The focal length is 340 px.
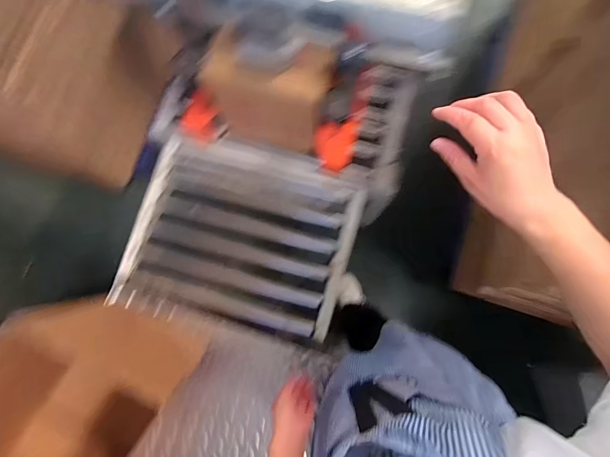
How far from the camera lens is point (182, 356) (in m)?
0.876

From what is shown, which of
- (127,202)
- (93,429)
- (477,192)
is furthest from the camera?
(127,202)

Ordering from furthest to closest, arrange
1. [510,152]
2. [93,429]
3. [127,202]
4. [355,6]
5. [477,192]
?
[127,202], [93,429], [355,6], [477,192], [510,152]

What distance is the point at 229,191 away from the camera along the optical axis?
1.051m

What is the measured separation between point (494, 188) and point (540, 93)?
85.9 centimetres

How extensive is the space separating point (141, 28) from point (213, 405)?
3.800 ft

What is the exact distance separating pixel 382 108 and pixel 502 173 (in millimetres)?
712

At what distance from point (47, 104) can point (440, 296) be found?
4.963 ft

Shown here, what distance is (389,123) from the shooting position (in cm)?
97.1

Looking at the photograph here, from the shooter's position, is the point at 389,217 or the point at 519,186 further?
the point at 389,217

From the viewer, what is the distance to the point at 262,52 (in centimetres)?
69.1

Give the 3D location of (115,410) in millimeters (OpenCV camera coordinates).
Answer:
(-515, 494, 912)

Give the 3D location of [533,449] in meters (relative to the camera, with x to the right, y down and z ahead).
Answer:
(0.175, 0.170, 0.258)

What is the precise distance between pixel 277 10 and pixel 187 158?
1.694 feet

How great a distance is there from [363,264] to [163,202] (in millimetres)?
861

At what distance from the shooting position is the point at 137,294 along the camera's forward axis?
94.4 cm

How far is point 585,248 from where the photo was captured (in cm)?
30.3

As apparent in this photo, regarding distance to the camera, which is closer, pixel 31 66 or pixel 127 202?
pixel 31 66

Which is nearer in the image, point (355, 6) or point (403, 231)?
point (355, 6)

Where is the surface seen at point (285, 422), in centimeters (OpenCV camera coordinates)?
(-3.3, 32.6, 56.6)

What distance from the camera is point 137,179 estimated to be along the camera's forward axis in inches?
52.35

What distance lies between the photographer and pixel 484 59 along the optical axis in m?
1.432

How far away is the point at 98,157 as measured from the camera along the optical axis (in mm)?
1193
